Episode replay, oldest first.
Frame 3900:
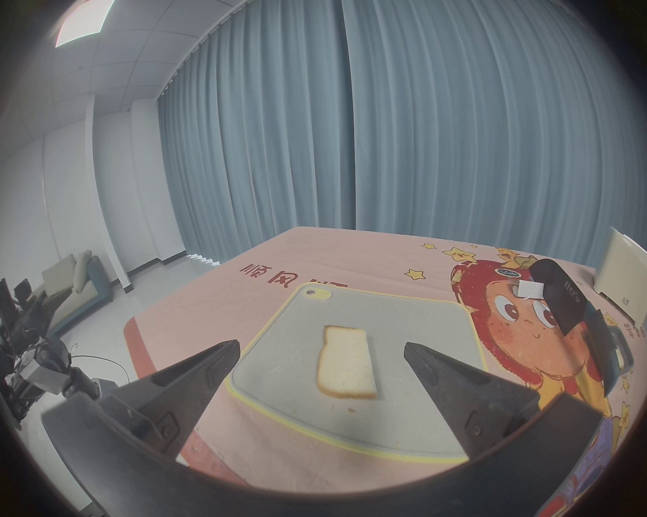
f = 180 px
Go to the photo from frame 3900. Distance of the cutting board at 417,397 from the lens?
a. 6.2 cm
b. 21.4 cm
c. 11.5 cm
c
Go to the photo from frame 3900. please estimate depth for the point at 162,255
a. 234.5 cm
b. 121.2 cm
a
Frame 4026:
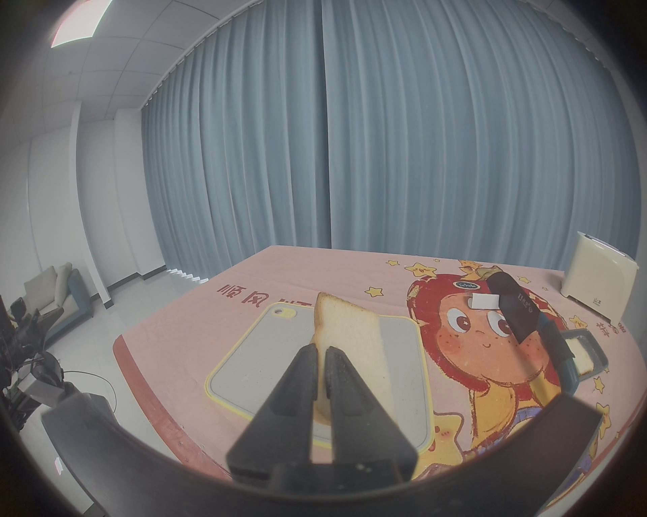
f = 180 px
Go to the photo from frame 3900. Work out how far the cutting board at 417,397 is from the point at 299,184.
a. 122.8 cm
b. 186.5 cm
a
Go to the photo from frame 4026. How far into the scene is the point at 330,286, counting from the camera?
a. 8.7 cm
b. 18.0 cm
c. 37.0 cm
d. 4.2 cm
c
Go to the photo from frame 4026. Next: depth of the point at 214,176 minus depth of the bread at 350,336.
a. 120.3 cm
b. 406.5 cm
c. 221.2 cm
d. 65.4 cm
a
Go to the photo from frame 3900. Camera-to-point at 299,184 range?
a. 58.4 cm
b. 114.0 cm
b
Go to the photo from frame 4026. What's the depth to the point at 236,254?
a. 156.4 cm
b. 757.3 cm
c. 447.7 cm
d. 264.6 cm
a
